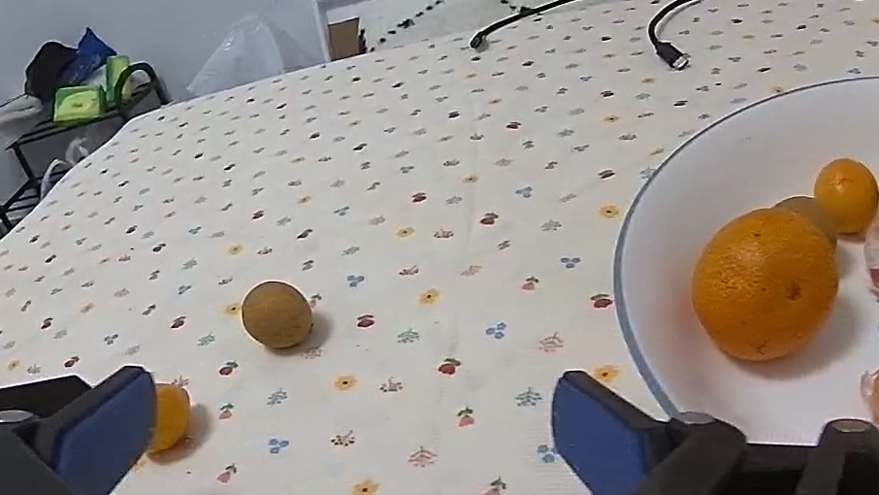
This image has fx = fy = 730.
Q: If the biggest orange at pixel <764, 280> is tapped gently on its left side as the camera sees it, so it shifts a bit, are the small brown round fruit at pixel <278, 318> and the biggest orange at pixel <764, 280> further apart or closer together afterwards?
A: Further apart
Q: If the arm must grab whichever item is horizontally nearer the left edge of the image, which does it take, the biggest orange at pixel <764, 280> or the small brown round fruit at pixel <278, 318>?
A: The small brown round fruit
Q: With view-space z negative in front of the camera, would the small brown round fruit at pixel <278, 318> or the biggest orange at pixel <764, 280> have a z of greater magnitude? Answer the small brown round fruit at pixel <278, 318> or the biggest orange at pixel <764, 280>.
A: The small brown round fruit
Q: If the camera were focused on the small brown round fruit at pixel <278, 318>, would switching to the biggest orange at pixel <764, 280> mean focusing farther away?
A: No
